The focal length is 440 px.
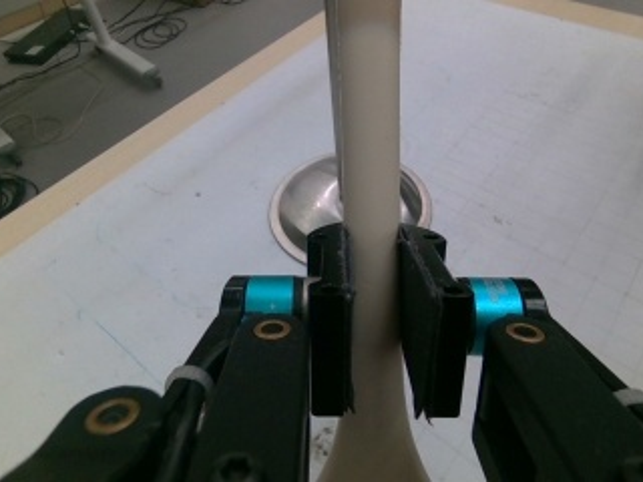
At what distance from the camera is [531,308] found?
0.249 feet

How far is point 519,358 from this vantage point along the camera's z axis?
6.3 centimetres

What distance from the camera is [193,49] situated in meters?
1.878

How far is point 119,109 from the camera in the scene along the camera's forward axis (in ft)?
5.413

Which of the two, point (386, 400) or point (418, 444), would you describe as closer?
point (386, 400)

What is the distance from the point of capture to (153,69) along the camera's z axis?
5.557 feet

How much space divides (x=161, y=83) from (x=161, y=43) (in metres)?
0.326

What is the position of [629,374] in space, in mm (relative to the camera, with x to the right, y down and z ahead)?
(212, 92, 293)

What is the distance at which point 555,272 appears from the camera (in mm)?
346

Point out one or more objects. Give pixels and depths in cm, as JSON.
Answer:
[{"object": "spoon handle", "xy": [370, 131], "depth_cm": 9.3}]

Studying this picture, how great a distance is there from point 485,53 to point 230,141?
0.342m

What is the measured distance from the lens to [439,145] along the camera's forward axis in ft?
1.472

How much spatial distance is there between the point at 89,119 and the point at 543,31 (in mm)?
1577

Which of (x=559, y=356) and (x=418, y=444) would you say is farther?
(x=418, y=444)

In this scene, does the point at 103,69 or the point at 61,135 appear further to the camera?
the point at 103,69

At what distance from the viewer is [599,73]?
0.506 meters

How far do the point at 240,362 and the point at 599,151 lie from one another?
18.73 inches

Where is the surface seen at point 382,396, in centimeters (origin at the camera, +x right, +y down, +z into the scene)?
(1.5, 3.9, 10.8)
